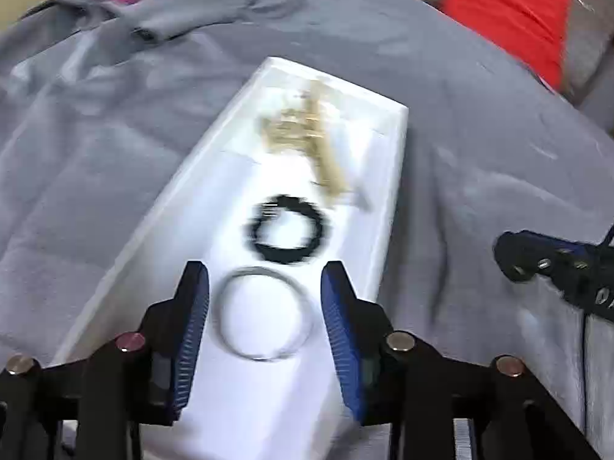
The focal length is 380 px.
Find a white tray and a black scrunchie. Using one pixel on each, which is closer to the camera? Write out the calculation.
White tray: at (249, 441), depth ~ 16.8 cm
Black scrunchie: at (266, 210), depth ~ 26.9 cm
Compare the depths: 16.8 < 26.9
Closer to the camera: white tray
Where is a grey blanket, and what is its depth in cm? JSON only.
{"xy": [2, 193], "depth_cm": 24.5}
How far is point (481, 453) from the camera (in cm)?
4.6
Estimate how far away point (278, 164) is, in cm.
30.6
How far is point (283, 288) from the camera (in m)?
0.235
